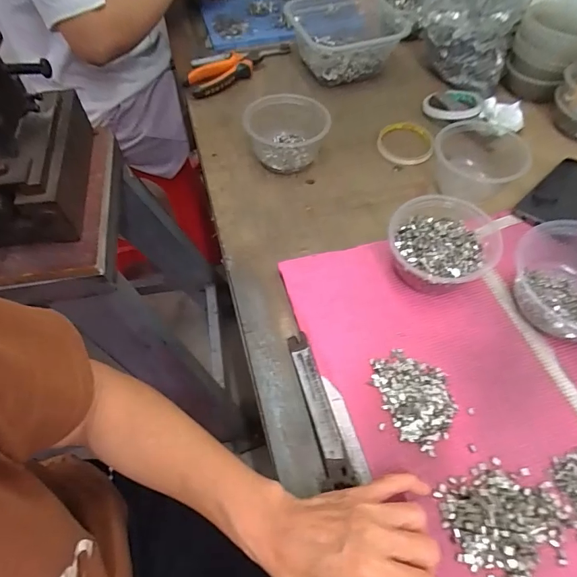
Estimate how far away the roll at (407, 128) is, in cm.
61.6
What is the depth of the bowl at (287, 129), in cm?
58.4
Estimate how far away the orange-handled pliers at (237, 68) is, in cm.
70.3
